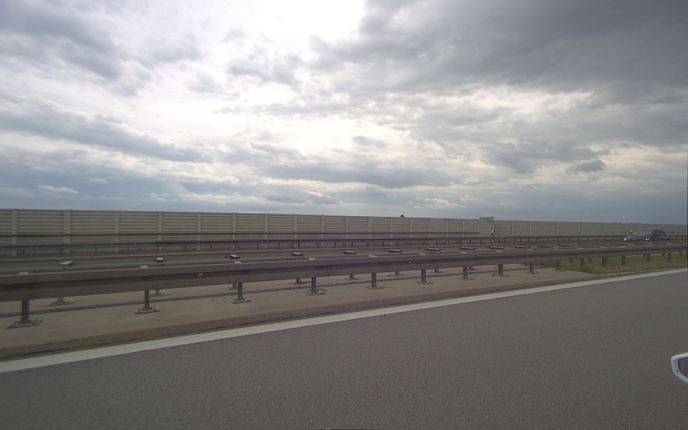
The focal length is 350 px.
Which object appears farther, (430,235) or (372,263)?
(430,235)

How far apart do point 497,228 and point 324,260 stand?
110 feet

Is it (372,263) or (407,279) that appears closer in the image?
(372,263)

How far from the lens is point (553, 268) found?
9527 millimetres

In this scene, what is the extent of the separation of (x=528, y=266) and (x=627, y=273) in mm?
2890

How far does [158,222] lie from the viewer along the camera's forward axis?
63.9ft

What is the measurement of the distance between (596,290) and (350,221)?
62.5ft

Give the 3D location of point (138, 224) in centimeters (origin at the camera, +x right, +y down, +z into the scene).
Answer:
(-1121, 36, 1900)

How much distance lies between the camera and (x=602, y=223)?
150 feet

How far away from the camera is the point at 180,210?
20.0m

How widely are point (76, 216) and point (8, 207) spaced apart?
257cm

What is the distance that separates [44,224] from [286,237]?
39.1 ft

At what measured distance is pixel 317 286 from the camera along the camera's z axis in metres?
6.56

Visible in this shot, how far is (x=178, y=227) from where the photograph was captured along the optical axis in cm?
2000

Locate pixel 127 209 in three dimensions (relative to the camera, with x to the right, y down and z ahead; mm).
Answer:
(-11681, -409, 18753)

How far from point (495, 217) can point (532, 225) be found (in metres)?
5.73

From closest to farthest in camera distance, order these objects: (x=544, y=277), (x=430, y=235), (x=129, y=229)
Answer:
(x=544, y=277) < (x=129, y=229) < (x=430, y=235)

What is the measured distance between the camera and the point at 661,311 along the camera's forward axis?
5840 millimetres

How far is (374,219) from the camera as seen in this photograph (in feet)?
88.1

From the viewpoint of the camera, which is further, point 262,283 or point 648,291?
point 648,291

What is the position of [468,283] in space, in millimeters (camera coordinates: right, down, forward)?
(2533, 1320, 7335)

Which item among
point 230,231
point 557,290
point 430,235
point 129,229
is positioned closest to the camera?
point 557,290

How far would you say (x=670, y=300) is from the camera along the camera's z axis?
6.77m
